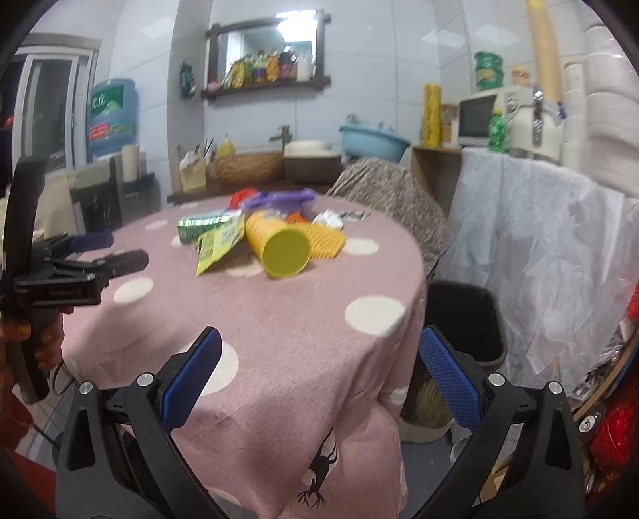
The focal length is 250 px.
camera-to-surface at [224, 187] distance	103.4cm.
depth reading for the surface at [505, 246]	51.3cm.
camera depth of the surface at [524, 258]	42.6cm.
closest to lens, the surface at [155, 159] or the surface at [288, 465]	The surface at [288, 465].
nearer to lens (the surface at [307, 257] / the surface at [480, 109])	The surface at [307, 257].
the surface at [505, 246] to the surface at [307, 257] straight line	53.5cm.
